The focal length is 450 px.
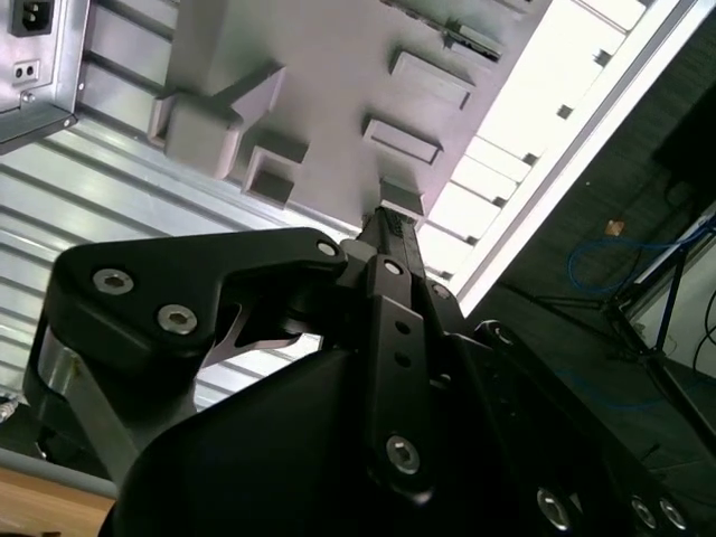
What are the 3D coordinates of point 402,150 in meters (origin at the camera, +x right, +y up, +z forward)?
(0.033, 0.083, 0.320)

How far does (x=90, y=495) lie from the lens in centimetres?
83.1

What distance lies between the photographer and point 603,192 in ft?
3.98

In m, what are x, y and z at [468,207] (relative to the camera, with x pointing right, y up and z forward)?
(0.090, 0.047, 0.359)

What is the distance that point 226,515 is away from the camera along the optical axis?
0.05 meters

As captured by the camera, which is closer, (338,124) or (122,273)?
(122,273)

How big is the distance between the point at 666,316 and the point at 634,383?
23.64 inches

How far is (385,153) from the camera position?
1.089ft

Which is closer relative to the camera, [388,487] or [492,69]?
[388,487]

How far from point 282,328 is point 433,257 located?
0.29m

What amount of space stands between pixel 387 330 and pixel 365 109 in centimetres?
25.5

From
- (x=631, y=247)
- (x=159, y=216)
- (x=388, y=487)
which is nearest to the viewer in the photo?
(x=388, y=487)

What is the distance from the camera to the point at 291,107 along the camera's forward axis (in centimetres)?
31.7

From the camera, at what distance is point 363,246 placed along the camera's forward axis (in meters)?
0.14

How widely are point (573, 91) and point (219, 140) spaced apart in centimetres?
25.1

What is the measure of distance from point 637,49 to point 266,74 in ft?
0.81

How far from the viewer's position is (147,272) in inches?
3.20

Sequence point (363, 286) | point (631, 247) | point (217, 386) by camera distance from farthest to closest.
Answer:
point (631, 247) > point (217, 386) > point (363, 286)

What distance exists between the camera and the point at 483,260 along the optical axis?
1.267ft

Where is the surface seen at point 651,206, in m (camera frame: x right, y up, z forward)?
(0.822, 0.163, 1.222)

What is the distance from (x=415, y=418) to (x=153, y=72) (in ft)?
1.08

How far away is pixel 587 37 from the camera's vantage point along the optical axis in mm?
291

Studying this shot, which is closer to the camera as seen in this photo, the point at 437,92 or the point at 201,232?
the point at 437,92
